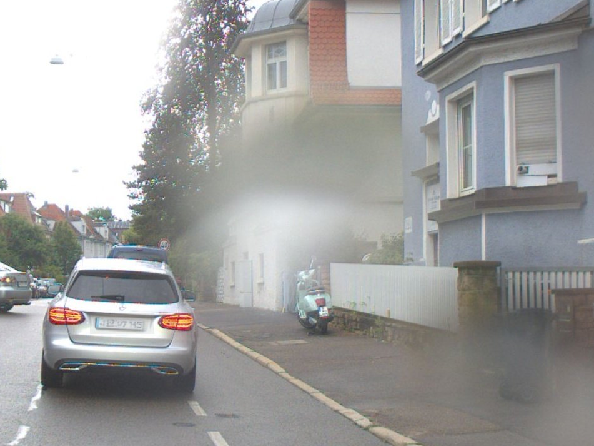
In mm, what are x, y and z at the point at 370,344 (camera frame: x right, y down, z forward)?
(1233, 1950, 17102)

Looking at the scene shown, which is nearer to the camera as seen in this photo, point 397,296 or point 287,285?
point 397,296

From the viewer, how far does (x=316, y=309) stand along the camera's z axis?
19.9 metres

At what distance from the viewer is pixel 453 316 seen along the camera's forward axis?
49.2 feet

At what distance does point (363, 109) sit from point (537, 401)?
62.2ft

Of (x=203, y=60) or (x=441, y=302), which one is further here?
(x=203, y=60)

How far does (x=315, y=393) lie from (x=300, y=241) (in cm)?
1564

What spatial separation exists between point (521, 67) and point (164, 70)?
84.3ft

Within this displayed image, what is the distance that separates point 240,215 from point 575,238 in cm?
2006

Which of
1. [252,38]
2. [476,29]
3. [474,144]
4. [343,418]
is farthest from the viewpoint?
[252,38]

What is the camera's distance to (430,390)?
1176cm

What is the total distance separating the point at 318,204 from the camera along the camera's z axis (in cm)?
2890

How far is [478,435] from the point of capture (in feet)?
28.8

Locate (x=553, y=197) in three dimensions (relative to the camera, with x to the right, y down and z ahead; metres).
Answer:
(3.71, -0.34, 15.15)

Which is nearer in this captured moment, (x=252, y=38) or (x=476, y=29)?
(x=476, y=29)

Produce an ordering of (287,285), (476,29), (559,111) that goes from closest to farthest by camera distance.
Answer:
(559,111), (476,29), (287,285)

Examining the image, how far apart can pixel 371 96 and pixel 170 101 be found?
525 inches

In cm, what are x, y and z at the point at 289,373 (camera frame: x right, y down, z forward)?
(-10, 195, 1377)

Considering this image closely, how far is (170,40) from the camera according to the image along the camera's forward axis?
40292 millimetres

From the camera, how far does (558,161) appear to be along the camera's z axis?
15550 mm

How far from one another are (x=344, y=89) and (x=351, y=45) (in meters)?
1.29

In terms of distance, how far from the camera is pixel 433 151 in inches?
854

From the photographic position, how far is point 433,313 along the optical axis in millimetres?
15836
